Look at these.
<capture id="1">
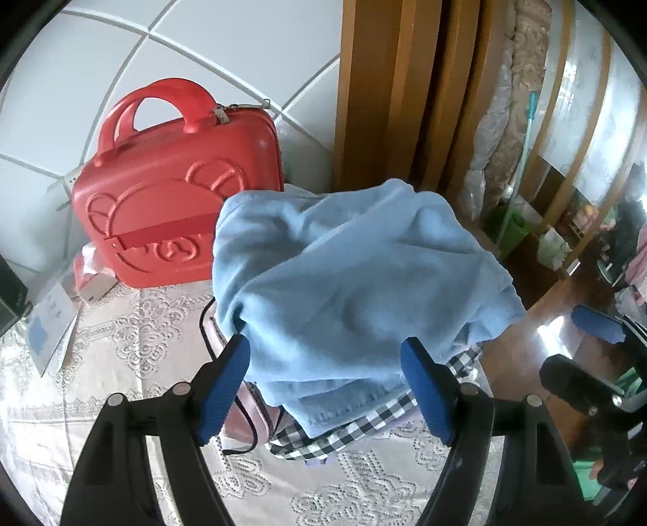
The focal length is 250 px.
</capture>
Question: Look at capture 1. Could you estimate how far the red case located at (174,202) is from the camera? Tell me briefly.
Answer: 22.2 centimetres from the camera.

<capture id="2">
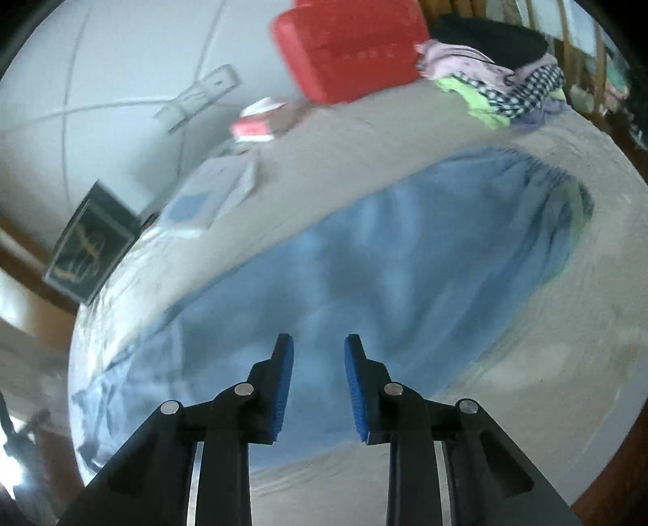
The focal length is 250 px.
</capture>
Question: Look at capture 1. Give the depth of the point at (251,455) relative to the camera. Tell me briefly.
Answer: 22.0 centimetres, roughly.

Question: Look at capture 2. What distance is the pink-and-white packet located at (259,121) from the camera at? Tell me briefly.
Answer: 38.2 centimetres, roughly.

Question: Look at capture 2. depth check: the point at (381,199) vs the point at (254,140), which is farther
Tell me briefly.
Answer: The farther one is the point at (254,140).

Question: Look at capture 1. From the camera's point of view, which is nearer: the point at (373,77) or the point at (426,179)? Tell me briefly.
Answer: The point at (373,77), by the look of it.

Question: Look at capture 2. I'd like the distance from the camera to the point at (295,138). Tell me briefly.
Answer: Approximately 39.4 centimetres.

